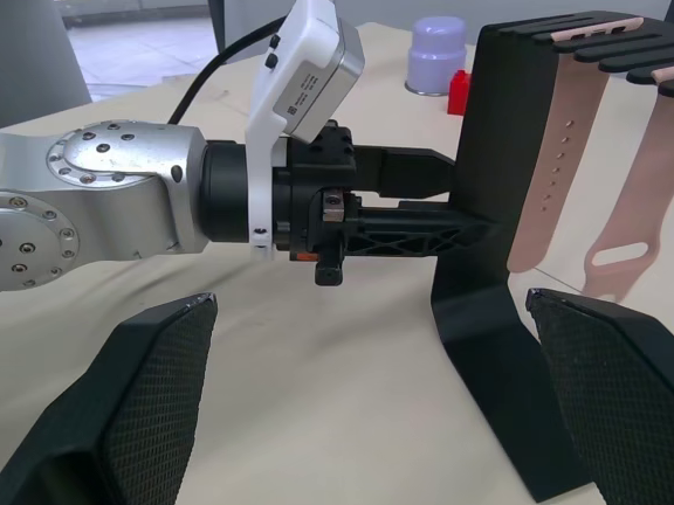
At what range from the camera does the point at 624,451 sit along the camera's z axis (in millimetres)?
71

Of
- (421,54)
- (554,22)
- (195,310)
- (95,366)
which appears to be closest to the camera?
(95,366)

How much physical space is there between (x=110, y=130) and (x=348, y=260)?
17.4cm

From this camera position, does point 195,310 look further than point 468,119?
No

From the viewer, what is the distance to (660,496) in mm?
63

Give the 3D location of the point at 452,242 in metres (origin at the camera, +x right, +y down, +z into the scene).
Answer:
(0.056, -0.004, 0.225)

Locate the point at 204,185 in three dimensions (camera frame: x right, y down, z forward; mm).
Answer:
(-59, -30, 205)

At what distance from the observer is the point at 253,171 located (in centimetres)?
19.4

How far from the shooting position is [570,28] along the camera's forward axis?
0.550ft

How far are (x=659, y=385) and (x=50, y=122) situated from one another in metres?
0.645

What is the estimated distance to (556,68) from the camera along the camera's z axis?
16.8 cm

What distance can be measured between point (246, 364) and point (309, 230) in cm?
9.5

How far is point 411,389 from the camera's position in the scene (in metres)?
0.238

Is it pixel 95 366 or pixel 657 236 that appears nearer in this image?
pixel 95 366

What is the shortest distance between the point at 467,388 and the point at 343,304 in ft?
0.292

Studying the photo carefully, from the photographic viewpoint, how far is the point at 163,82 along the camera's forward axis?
0.637 m

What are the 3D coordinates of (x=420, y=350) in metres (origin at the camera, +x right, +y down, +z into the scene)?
(0.047, 0.055, 0.258)

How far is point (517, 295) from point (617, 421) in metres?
0.226

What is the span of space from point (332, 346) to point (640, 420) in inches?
7.97

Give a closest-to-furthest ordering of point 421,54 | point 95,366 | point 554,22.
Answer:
1. point 95,366
2. point 554,22
3. point 421,54

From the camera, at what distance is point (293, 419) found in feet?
0.743

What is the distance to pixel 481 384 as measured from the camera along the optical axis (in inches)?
9.40

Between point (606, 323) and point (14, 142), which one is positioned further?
point (14, 142)
